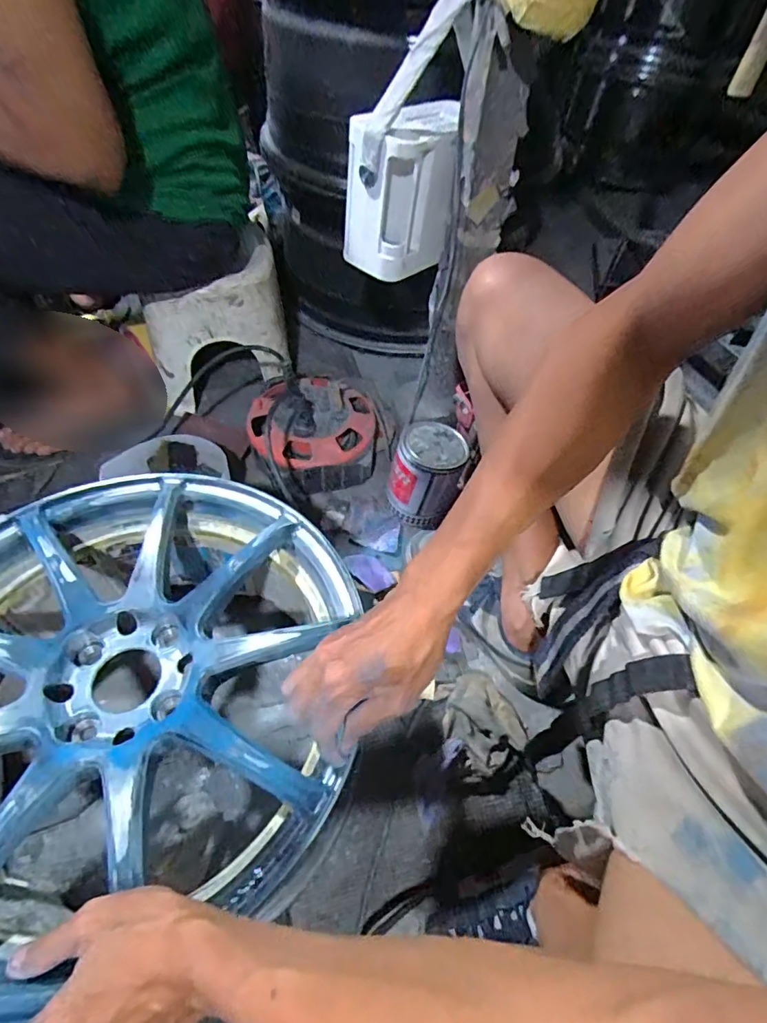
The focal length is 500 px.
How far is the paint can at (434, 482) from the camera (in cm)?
78.2
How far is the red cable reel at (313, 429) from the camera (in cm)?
81.2
